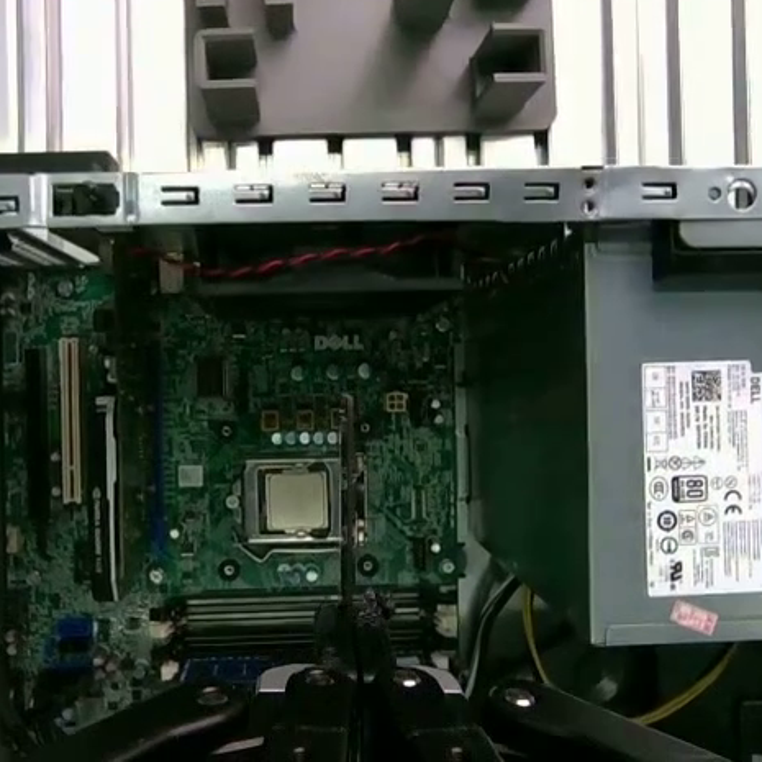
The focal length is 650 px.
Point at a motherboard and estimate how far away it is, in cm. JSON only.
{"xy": [174, 487], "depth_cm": 35.1}
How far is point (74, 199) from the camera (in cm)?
19.3
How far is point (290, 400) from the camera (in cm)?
35.2
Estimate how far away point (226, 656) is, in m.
0.346
